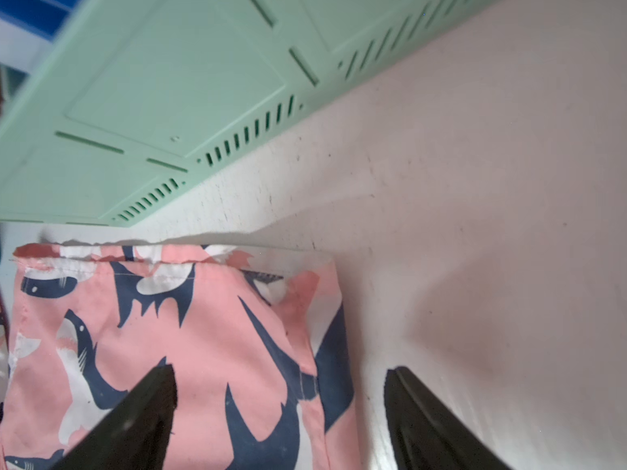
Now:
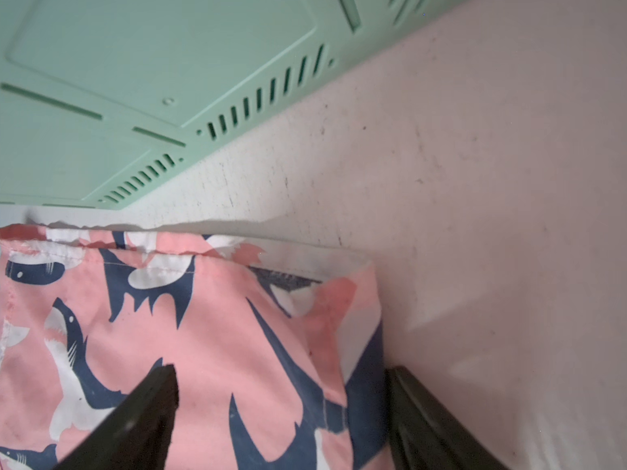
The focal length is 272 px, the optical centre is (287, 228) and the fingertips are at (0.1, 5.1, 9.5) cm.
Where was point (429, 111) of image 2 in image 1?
[376, 142]
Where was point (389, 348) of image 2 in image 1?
[350, 327]
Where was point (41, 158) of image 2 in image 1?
[72, 184]
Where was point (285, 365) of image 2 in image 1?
[271, 351]
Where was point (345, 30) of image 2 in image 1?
[308, 85]
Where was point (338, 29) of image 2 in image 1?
[303, 84]
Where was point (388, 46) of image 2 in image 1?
[346, 92]
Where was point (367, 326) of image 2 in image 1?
[331, 308]
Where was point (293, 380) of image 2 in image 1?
[278, 363]
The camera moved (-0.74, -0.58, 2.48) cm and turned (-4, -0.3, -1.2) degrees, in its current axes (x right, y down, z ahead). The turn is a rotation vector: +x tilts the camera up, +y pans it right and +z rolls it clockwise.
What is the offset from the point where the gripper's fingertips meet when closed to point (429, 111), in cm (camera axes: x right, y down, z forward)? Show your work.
In image 1: (376, 142)
Lens distortion: small
Without the rotation = (376, 142) rotated by (4, 0.3, 1.2) degrees = (382, 122)
Parallax in x = 382 − 429 = -47 px
Pixels from centre = 382 − 287 = 95 px
Depth = (focal length × move right − pixels from centre × move ahead) / parallax = (272 × (-0.74) − 95 × 2.48) / (-47) = (-201.28 − 235.6) / (-47) = -436.88 / (-47) = 9.3 cm
Right of the camera ≈ 4.9 cm
Down from the camera ≈ -3.8 cm
From the fingertips = (right, down, depth) − fingertips = (4.9, -3.8, 9.3) − (0.1, 5.1, 9.5) = (4.8, -8.9, -0.2) cm
Would closing now pinch that exact spot? no
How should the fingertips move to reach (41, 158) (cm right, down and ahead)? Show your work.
In image 1: (72, 184)
Lens distortion: small
Without the rotation = (72, 184) rotated by (4, 0.3, 1.2) degrees = (72, 160)
Parallax in x = 72 − 41 = 31 px
Pixels from centre = 72 − 287 = -215 px
Depth = (focal length × move right − pixels from centre × move ahead) / parallax = (272 × (-0.74) − (-215) × 2.48) / 31 = (-201.28 − (-533.2)) / 31 = 331.92 / 31 = 10.7 cm
Right of the camera ≈ -9.7 cm
Down from the camera ≈ -2.6 cm
From the fingertips = (right, down, depth) − fingertips = (-9.7, -2.6, 10.7) − (0.1, 5.1, 9.5) = (-9.8, -7.7, 1.2) cm
Would closing now pinch that exact spot? no
